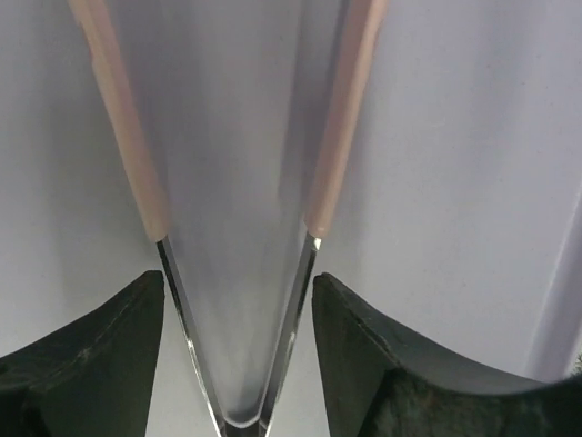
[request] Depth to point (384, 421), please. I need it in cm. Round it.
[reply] 8
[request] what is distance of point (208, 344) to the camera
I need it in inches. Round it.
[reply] 7
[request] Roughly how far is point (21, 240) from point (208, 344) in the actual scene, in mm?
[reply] 72
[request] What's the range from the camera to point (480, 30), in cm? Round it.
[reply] 15
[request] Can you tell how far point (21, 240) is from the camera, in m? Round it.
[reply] 0.15
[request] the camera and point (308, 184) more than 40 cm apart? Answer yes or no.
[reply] No
